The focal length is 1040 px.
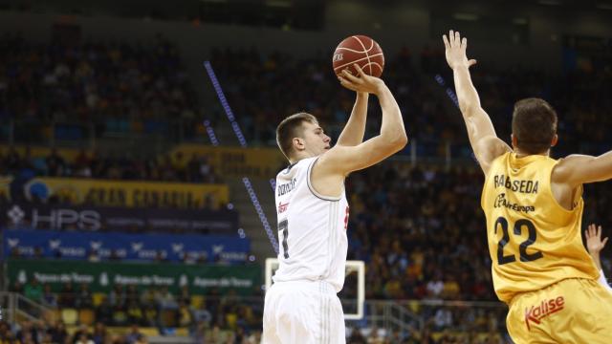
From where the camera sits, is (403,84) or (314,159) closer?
(314,159)

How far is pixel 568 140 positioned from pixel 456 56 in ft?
86.5

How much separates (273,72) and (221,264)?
1032cm

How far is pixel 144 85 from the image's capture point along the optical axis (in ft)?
98.7

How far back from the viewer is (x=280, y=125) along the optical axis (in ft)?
21.9

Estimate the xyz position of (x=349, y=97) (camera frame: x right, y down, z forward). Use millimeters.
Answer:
(1348, -2297, 32125)

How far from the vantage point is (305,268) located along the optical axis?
6277 mm

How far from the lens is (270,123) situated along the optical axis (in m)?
29.6

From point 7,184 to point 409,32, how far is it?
16365 mm

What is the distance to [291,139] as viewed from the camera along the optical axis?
21.9ft

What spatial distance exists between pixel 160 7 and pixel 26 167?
10.6 m

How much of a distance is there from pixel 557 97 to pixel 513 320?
2992 centimetres

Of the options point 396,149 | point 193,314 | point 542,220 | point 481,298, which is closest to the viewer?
point 542,220

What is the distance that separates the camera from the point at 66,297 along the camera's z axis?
771 inches

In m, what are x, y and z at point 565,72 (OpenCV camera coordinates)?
(8.95, -3.45, 35.75)

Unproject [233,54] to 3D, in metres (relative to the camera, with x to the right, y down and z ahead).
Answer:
(-2.23, -3.61, 31.97)

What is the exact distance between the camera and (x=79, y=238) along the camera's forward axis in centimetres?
2302

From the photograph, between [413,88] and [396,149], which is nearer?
[396,149]

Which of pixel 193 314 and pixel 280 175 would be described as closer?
pixel 280 175

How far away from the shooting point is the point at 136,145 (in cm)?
2730

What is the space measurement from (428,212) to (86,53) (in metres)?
11.0

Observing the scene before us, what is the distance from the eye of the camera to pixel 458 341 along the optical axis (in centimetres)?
1948

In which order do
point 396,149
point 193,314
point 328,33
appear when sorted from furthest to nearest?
point 328,33, point 193,314, point 396,149
